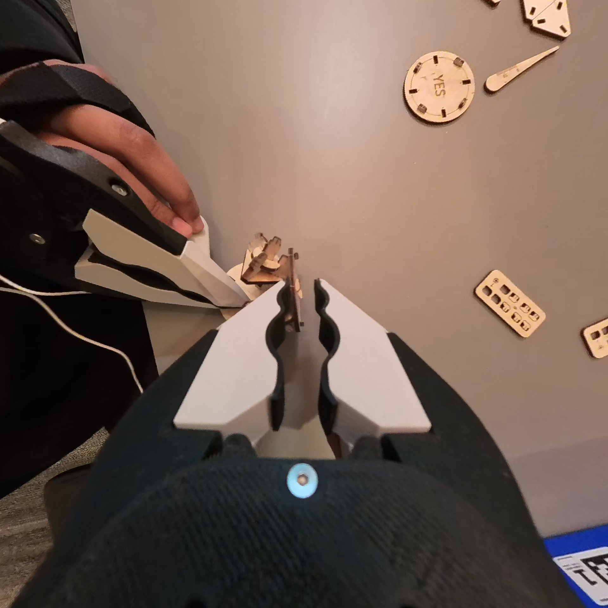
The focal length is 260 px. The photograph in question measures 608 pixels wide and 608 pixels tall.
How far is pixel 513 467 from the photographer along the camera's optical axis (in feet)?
0.652

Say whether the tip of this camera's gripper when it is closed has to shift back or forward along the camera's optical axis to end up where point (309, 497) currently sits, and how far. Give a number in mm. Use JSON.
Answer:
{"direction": "back", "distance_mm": 104}

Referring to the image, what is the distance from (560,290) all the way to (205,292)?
0.262 metres

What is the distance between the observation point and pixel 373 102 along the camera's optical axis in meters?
0.198

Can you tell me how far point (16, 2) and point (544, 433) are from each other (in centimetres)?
44.8

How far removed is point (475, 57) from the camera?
196 millimetres

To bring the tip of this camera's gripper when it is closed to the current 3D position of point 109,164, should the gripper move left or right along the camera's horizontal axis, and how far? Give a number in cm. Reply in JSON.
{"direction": "left", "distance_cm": 9.6}

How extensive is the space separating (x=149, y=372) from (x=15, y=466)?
116 millimetres

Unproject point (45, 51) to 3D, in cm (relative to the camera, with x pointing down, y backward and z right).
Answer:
(-14.4, -14.6, -14.8)

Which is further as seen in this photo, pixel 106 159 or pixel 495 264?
pixel 495 264

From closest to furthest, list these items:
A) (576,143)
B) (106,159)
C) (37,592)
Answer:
1. (37,592)
2. (106,159)
3. (576,143)

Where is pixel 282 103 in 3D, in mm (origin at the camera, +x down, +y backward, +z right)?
(-156, -198, -17)

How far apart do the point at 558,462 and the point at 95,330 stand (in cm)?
37.9

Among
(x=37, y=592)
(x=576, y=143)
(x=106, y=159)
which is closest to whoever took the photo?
(x=37, y=592)

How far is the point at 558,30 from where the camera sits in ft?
0.630

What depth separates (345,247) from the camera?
19.9cm

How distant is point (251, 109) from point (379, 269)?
6.27 inches

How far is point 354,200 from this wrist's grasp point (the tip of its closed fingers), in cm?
9.0

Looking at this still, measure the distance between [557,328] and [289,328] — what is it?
0.207 metres

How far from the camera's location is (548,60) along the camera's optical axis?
7.69 inches

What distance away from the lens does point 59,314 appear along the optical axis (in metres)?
0.188

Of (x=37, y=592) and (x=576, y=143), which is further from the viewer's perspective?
(x=576, y=143)

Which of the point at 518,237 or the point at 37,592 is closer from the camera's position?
the point at 37,592

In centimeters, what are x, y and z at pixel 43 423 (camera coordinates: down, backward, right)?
(9.9, -21.1, -21.5)

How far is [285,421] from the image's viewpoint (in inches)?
7.90

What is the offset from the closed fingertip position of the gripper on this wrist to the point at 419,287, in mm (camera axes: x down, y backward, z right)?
(1, -46, 90)

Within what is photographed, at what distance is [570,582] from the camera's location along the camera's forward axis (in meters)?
0.166
